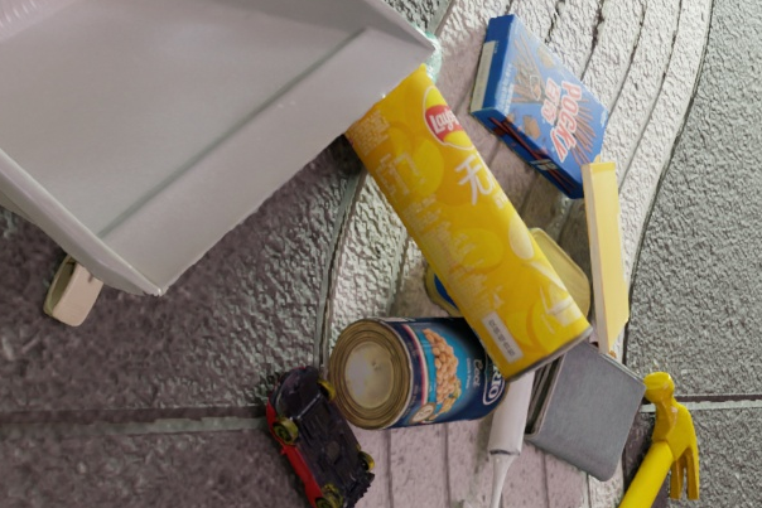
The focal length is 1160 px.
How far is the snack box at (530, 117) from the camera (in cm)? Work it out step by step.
Edges: (491, 18), (580, 198)
Actual size across the line of sight ≈ 16.4 cm
Size in the image = √((580 - 491)² + (198 - 18)²) = 201 px
Distance = focal length · actual size / size in the image = 1160 · 16.4 / 201 = 94.6 cm
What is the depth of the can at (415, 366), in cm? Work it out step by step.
Edges: (325, 376), (500, 373)
Actual size across the line of sight ≈ 11.9 cm
Size in the image = √((500 - 325)² + (376 - 373)²) = 175 px
Distance = focal length · actual size / size in the image = 1160 · 11.9 / 175 = 78.9 cm
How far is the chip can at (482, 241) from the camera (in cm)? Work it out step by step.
Edges: (383, 97), (553, 358)
Actual size across the line of sight ≈ 20.5 cm
Size in the image = √((553 - 383)² + (358 - 97)²) = 311 px
Distance = focal length · actual size / size in the image = 1160 · 20.5 / 311 = 76.5 cm
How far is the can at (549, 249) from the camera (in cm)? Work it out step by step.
Edges: (422, 281), (589, 279)
Actual size across the line of sight ≈ 12.4 cm
Size in the image = √((589 - 422)² + (281 - 279)²) = 167 px
Distance = focal length · actual size / size in the image = 1160 · 12.4 / 167 = 86.1 cm
